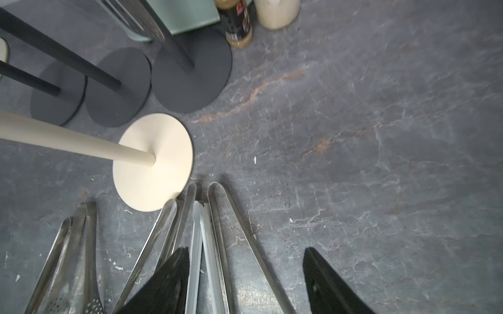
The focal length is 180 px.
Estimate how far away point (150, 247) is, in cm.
24.8
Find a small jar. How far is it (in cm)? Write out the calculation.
Pixel: (276, 12)
Edges: (257, 15), (297, 15)
Apparent span = 297 - 257 = 40 px
True span ≈ 5.7 cm
Depth = focal length · true span / apparent span = 180 · 5.7 / 40 = 25.6 cm
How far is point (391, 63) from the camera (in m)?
0.22
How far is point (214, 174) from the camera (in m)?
0.24
